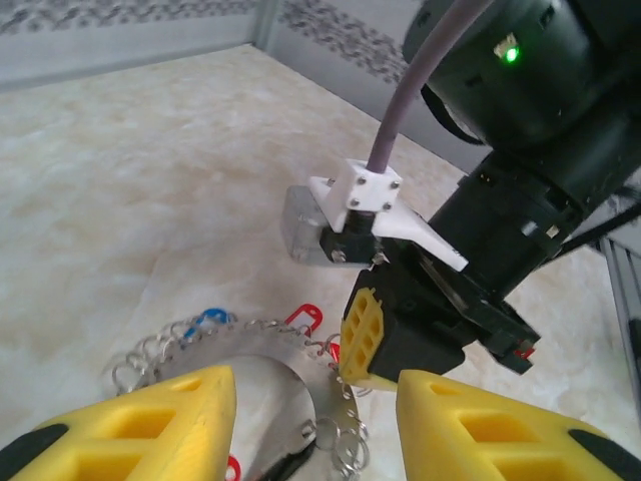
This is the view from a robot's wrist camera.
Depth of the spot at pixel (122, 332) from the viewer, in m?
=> Roughly 0.268 metres from the viewpoint.
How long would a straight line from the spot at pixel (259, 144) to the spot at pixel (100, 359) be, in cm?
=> About 32.0 centimetres apart.
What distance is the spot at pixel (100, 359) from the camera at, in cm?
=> Maybe 25.1 centimetres.
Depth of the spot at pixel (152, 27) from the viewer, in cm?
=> Approximately 55.9 centimetres.
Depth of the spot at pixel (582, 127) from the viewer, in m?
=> 0.169 metres, roughly.
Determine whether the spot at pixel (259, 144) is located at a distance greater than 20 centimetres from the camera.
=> yes
